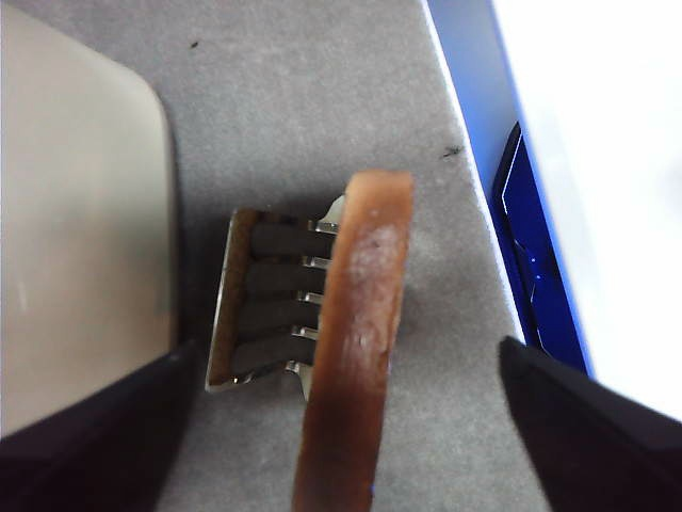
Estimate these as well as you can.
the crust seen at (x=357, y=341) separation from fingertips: 21 mm
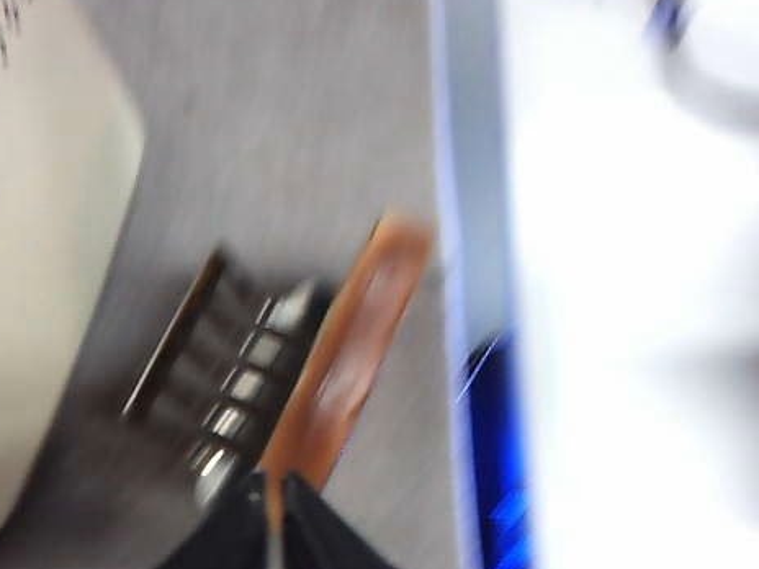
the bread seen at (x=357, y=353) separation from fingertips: 72 mm
